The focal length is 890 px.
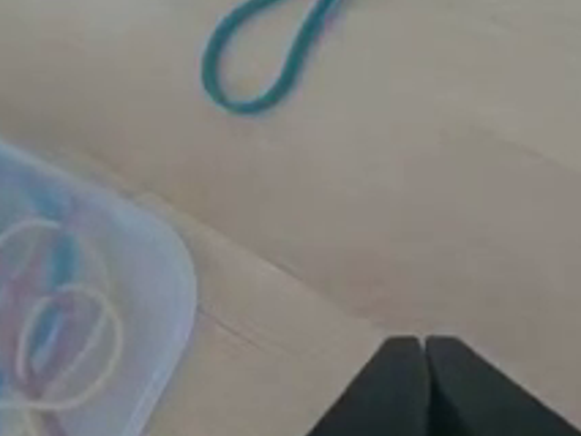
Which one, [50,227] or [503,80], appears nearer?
[503,80]

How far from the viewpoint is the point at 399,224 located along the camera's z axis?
0.19m

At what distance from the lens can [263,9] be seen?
0.742 ft

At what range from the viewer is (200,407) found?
0.21 metres

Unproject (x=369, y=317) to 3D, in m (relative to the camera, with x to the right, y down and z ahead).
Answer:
(0.017, 0.021, 0.189)

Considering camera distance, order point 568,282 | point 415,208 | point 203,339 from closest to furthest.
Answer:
point 568,282, point 415,208, point 203,339

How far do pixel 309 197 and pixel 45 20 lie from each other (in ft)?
0.38

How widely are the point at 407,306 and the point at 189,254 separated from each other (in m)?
0.06

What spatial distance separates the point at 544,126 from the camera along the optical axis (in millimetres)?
178

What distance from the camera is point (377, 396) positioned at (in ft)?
0.28

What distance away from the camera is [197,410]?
0.21 meters

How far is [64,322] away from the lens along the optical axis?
233 mm

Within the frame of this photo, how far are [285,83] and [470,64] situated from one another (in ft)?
0.16

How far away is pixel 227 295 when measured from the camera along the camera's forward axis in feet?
0.69

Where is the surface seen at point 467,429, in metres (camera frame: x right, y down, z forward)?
(0.016, 0.020, 0.081)

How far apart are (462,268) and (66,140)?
125 millimetres

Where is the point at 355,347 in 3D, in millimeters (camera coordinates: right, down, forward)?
(14, 28, 189)

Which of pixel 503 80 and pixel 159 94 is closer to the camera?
pixel 503 80

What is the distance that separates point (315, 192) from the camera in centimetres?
20.4

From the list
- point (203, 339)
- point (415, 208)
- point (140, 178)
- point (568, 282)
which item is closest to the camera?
point (568, 282)

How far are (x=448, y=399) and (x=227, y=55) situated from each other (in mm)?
157

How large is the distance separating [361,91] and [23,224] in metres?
0.10

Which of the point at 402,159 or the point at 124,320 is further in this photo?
the point at 124,320
